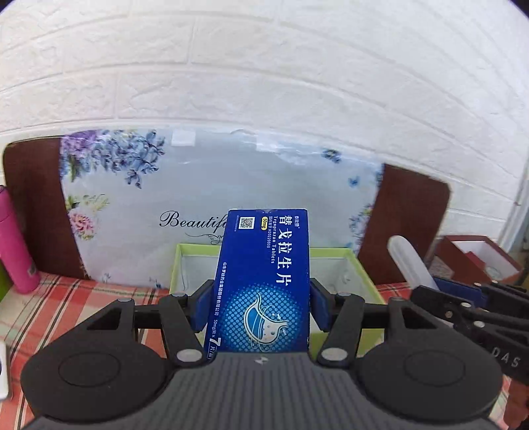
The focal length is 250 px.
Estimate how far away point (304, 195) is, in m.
0.35
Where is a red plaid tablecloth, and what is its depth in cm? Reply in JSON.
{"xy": [65, 304], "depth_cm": 29.8}
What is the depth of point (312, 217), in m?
0.37
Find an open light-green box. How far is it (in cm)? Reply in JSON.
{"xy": [357, 266], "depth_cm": 37.2}
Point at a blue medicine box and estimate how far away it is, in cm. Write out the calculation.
Pixel: (264, 280)
Edges: (215, 282), (309, 282)
Size in pixels = 309 - 215 = 94 px
Actual size ≈ 5.1 cm
Distance = focal length × actual size / size in pixels = 250 × 5.1 / 94 = 13.6 cm
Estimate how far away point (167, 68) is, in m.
0.26
